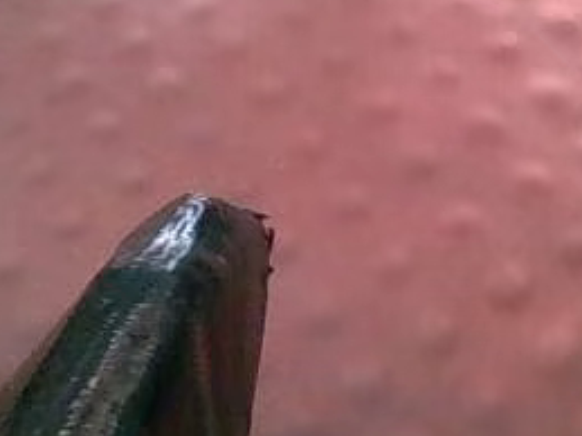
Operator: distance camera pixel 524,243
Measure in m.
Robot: 0.220 meters.
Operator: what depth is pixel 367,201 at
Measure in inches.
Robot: 9.2 inches.
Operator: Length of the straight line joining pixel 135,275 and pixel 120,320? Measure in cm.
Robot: 0.7 centimeters.
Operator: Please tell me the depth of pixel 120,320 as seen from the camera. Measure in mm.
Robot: 75 millimeters.
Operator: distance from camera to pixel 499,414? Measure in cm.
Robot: 20.9 centimeters.
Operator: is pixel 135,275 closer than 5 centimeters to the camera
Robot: No.
